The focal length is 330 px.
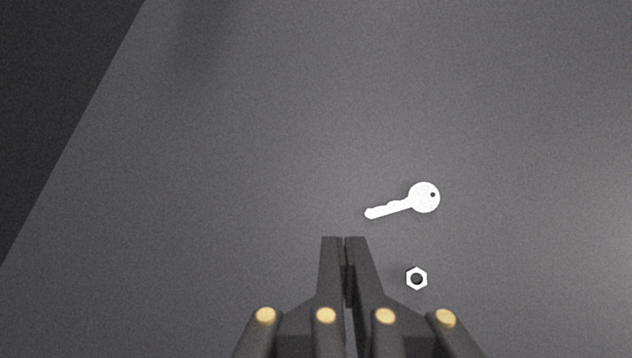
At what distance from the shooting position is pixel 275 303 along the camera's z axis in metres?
0.242

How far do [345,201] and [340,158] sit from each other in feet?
0.104

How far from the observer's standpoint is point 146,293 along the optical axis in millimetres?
260

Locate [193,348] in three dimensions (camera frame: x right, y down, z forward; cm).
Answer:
(-9.4, 13.0, 25.0)

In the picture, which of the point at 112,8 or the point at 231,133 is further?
the point at 112,8

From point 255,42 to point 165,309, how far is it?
22.2 cm

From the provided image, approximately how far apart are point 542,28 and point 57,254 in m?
0.414

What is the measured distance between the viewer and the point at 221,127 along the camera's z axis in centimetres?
26.0

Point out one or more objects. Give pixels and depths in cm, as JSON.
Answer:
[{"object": "key", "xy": [414, 200], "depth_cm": 22.9}, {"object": "nut", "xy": [416, 284], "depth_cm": 22.3}]

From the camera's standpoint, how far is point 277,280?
24.3cm

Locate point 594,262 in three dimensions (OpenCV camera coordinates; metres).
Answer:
(0.180, 0.054, 0.211)

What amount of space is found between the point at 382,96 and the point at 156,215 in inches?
7.91

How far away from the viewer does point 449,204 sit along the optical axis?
228mm

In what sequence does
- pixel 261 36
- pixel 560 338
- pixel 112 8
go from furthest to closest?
pixel 112 8
pixel 261 36
pixel 560 338

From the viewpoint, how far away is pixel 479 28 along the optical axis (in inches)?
9.21

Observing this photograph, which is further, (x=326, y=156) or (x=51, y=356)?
(x=51, y=356)

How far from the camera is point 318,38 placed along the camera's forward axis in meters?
0.253

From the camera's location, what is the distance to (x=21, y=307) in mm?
277
